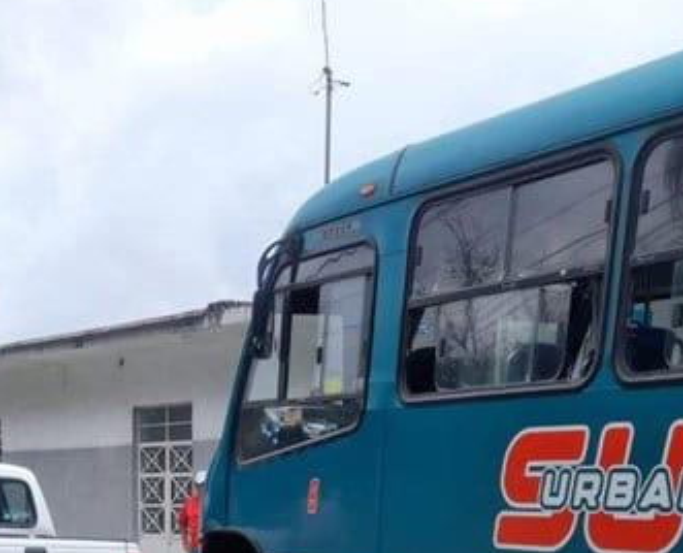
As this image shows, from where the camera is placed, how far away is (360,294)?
7765mm

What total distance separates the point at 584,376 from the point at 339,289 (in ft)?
6.98

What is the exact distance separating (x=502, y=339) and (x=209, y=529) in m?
2.94

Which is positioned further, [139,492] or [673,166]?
[139,492]

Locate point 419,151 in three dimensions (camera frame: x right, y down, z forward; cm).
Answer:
(43, -68, 760)

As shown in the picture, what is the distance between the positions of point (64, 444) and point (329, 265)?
9.91 metres

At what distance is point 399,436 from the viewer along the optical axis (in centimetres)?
717

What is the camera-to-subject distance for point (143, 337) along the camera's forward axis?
14517 millimetres

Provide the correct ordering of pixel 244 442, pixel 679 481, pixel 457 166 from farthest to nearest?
1. pixel 244 442
2. pixel 457 166
3. pixel 679 481

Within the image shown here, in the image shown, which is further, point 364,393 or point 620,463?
point 364,393

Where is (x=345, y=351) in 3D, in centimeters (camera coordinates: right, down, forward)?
(2, 43, 778)

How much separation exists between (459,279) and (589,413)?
1206mm

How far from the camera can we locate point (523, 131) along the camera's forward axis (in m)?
6.84

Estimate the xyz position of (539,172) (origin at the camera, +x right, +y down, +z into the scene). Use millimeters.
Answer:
(951, -497, 6690)

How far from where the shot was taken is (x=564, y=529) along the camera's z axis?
6.12 meters

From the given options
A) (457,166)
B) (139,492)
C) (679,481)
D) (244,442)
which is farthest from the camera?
(139,492)

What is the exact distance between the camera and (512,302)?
6.68 m

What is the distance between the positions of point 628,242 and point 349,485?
2.22 metres

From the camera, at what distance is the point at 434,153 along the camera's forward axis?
7.43 metres

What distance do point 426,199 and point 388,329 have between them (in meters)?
0.73

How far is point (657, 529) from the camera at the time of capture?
5.71m

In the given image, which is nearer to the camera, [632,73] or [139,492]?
[632,73]

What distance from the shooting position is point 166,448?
15568 mm
